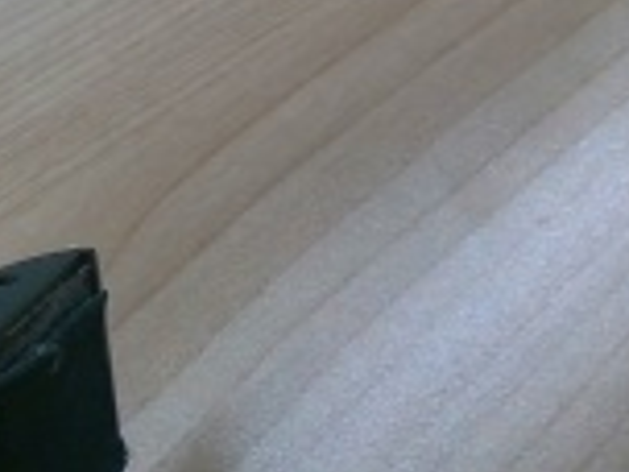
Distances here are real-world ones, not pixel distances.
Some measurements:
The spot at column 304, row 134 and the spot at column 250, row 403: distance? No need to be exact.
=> approximately 0.04 metres
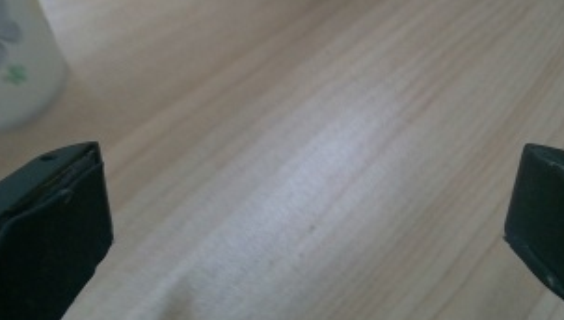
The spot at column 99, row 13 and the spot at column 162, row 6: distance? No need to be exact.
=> approximately 0.03 metres
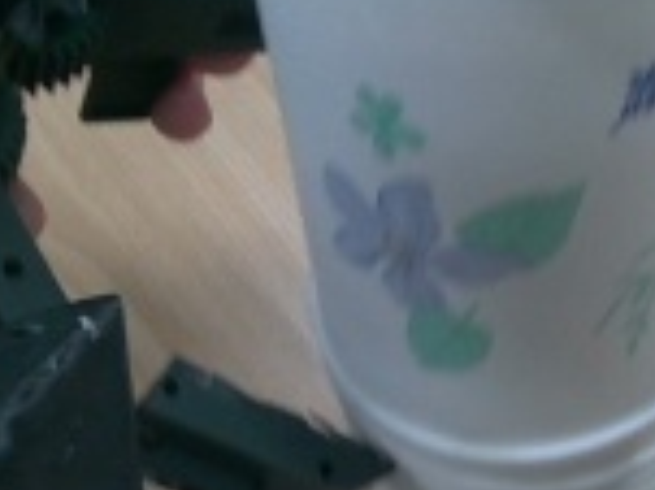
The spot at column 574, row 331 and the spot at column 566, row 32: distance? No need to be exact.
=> approximately 0.04 metres
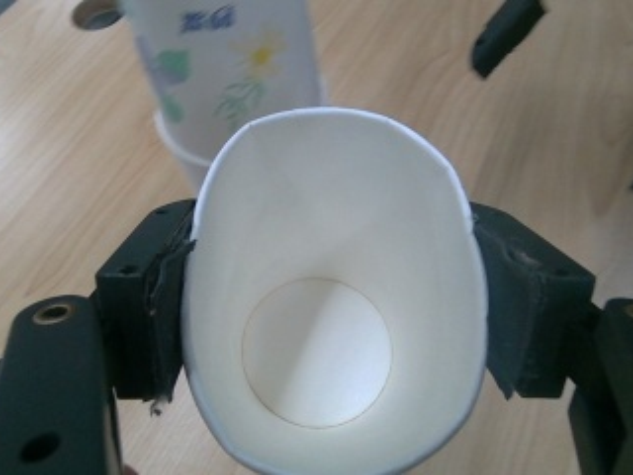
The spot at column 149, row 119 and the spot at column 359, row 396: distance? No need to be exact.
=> approximately 0.26 metres
